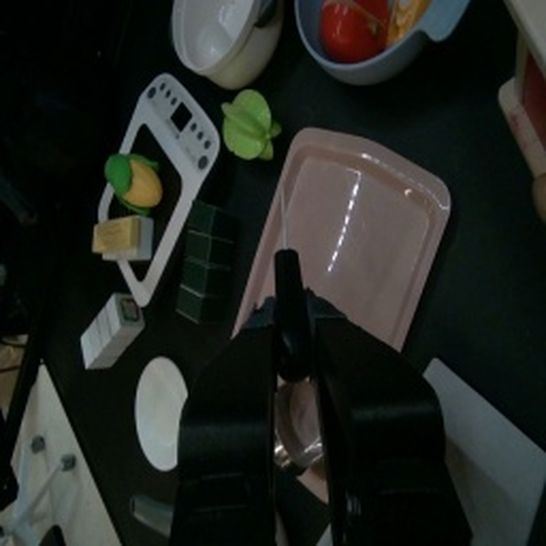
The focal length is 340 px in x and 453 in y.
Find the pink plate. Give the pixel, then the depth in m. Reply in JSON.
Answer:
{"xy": [367, 220], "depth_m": 0.289}

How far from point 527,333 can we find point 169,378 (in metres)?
0.364

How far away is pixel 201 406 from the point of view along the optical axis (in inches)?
2.95

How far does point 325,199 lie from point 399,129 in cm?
7.8

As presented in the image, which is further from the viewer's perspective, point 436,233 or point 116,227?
point 116,227

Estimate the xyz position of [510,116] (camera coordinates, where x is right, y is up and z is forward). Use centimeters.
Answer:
(16.3, 8.0, 22.9)

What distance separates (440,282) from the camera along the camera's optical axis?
0.255 meters

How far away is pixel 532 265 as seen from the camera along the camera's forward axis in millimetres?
224

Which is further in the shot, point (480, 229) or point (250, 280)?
point (250, 280)

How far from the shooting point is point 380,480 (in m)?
0.070

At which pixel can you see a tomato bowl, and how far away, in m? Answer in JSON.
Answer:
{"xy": [361, 28], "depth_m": 0.251}

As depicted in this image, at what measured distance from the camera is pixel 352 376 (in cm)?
8.3

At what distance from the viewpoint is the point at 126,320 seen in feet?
1.419

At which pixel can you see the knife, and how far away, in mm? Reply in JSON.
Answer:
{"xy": [284, 297], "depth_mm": 128}

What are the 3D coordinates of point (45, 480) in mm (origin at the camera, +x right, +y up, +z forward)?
(-509, -349, 736)

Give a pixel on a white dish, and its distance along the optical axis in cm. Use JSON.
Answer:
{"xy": [161, 408], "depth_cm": 42.1}

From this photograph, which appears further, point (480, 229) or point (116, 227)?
point (116, 227)

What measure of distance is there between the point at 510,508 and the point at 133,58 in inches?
23.33

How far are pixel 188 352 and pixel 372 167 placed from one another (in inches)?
10.33

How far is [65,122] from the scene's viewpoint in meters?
0.477

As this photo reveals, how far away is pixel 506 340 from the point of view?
0.753ft
